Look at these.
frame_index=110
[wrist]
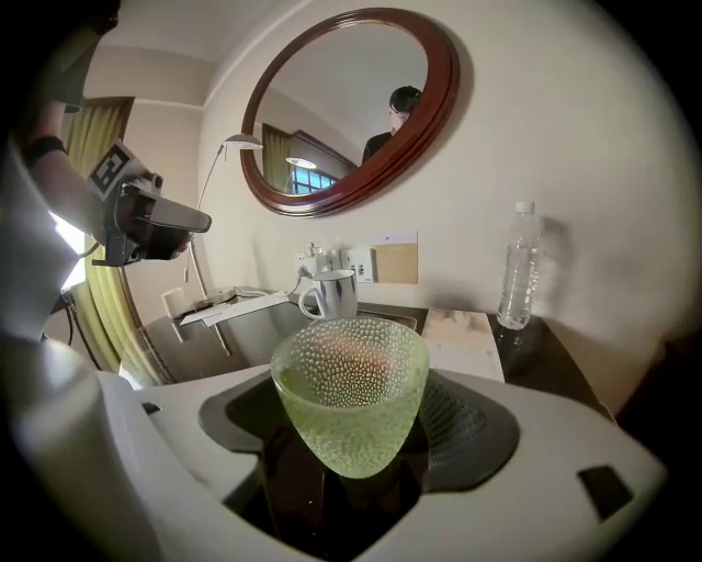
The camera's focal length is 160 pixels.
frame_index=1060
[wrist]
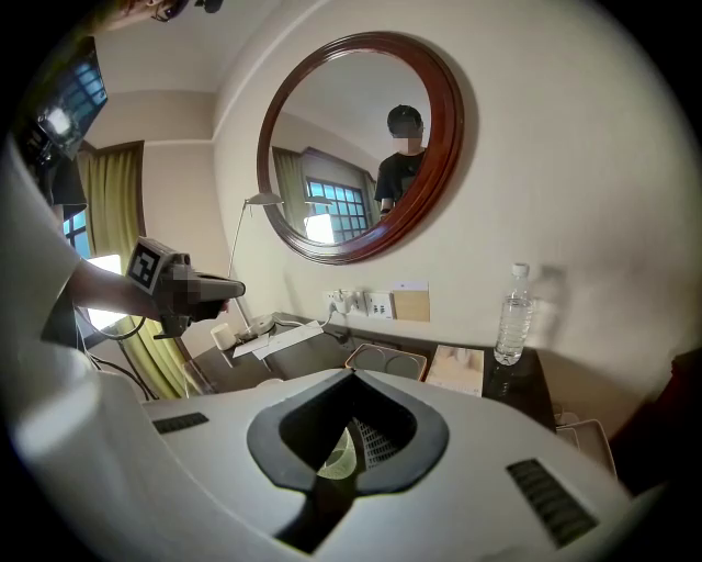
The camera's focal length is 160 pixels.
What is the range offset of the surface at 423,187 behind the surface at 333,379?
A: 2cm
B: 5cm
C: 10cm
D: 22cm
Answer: D
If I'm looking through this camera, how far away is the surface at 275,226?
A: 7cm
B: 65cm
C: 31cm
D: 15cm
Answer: B
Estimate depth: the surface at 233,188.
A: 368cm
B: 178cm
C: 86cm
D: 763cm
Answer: C
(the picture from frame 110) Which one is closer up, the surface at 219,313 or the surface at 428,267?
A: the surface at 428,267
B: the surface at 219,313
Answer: A
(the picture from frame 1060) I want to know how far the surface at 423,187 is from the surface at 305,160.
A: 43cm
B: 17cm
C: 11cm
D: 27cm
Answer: A
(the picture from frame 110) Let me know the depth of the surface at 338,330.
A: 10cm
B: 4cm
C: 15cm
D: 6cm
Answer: A
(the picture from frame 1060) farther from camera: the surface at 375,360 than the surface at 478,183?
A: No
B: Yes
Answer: B
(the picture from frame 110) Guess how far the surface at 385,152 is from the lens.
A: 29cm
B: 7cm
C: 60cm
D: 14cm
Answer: A
